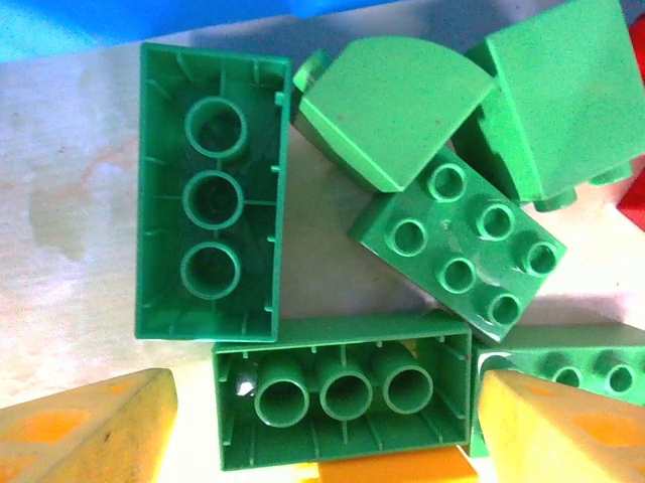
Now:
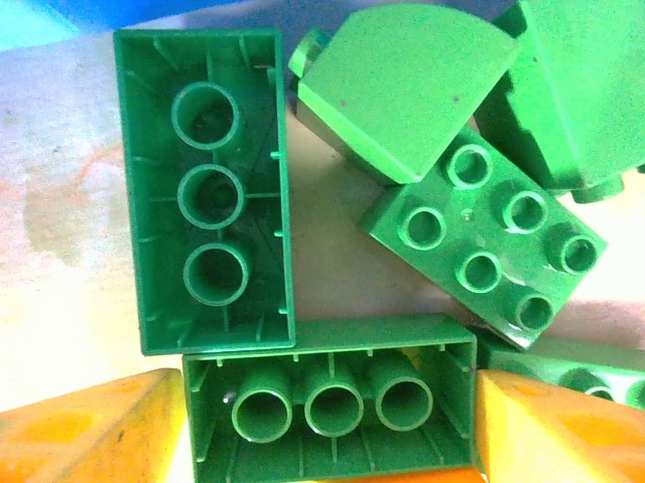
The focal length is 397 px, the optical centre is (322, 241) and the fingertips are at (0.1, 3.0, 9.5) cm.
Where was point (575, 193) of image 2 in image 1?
[537, 203]
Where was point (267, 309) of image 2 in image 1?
[252, 305]
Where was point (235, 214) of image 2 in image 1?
[234, 217]
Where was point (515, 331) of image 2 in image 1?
[489, 326]
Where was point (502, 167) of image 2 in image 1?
[475, 183]
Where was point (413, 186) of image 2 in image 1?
[398, 199]
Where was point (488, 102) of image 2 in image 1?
[463, 126]
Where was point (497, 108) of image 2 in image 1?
[471, 130]
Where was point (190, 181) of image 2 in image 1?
[196, 184]
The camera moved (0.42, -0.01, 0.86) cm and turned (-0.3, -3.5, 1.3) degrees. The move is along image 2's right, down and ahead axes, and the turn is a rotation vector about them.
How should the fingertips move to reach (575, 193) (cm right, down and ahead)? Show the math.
In image 1: (537, 203)
Lens distortion: small
Without the rotation = (537, 203) rotated by (0.3, 3.5, -1.3) degrees = (569, 194)
Disparity in x = 569 - 575 = -6 px, too small to triangulate
Estimated depth ~ 8.8 cm
Right of the camera = (x - centre x) * depth / focal length = (575 - 322) * 8.8 / 397 = 5.6 cm
Down from the camera = (y - centre y) * depth / focal length = (193 - 241) * 8.8 / 397 = -1.1 cm
Offset = (right, down, depth) - fingertips = (5.6, -1.1, 8.8) - (0.1, 3.0, 9.5) = (5.5, -4.1, -0.7) cm
Would closing now pinch that exact spot? no
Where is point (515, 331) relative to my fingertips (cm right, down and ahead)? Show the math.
In image 1: (489, 326)
Lens distortion: small
Without the rotation = (489, 326) rotated by (0.3, 3.5, -1.3) degrees = (520, 322)
Disparity in y = 322 - 331 = -9 px, too small to triangulate
Estimated depth ~ 9.3 cm
Right of the camera = (x - centre x) * depth / focal length = (515 - 322) * 9.3 / 397 = 4.5 cm
Down from the camera = (y - centre y) * depth / focal length = (331 - 241) * 9.3 / 397 = 2.1 cm
Offset = (right, down, depth) - fingertips = (4.5, 2.1, 9.3) - (0.1, 3.0, 9.5) = (4.4, -0.9, -0.2) cm
Would closing now pinch that exact spot? maybe
